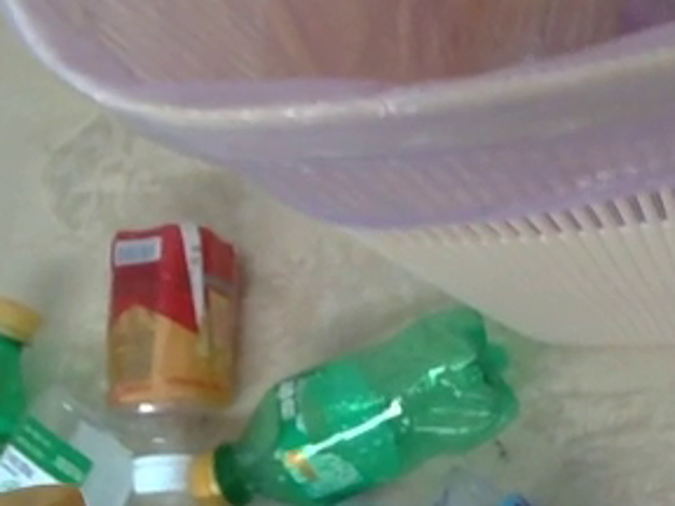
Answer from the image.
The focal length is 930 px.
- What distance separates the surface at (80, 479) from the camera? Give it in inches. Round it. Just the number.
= 19
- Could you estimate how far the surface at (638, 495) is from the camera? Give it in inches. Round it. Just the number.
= 16
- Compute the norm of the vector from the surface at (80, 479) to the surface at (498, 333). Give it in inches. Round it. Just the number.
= 8
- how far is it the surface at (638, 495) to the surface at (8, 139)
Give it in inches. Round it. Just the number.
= 18
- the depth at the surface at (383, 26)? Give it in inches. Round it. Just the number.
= 15
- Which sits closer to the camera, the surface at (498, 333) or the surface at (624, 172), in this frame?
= surface at (624, 172)
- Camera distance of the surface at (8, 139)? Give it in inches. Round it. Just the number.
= 25
